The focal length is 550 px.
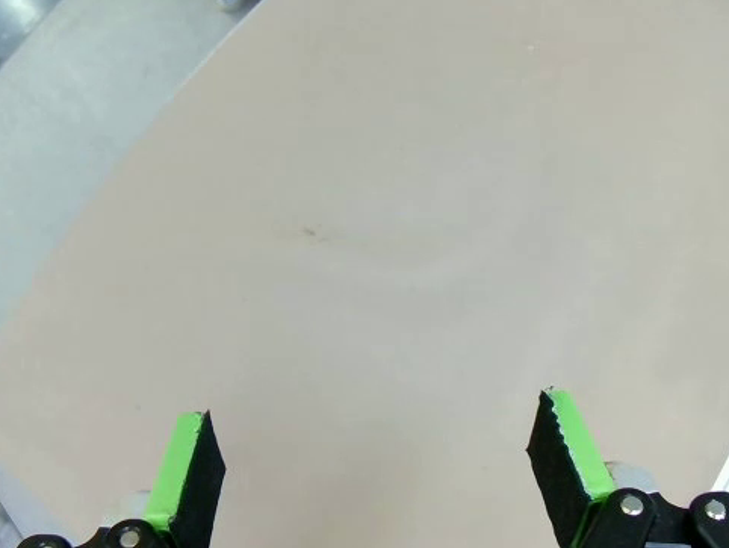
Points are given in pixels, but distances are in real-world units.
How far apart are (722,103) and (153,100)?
140.6cm

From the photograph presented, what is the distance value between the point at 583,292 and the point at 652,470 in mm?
168

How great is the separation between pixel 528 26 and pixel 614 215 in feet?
0.654

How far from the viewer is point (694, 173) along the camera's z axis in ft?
1.513

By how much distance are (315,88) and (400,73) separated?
7.6 centimetres

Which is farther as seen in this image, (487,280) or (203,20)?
(203,20)

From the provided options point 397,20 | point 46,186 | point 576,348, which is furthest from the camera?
point 46,186

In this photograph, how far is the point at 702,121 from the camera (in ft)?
1.549

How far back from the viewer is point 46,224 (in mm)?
1380

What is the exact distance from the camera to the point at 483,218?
443mm

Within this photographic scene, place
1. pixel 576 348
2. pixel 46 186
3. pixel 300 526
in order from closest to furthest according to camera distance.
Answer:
pixel 300 526 < pixel 576 348 < pixel 46 186

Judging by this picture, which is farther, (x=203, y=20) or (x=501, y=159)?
(x=203, y=20)

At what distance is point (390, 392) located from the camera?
0.415 metres

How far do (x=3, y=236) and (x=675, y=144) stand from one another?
1.636 metres

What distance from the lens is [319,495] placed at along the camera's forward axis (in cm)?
39.9

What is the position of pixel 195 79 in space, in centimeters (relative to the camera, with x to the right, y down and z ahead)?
(-15.0, -17.5, 45.5)

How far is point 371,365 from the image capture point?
0.419 meters

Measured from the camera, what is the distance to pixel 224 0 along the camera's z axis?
146.6cm

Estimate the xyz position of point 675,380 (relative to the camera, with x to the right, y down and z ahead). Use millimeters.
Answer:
(275, 93, 426)

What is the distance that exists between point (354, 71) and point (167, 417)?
33.1 cm

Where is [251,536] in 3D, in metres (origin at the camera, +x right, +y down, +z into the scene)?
(-0.087, 0.206, 0.390)

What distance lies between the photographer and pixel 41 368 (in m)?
0.406

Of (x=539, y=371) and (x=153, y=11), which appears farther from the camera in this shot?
(x=153, y=11)
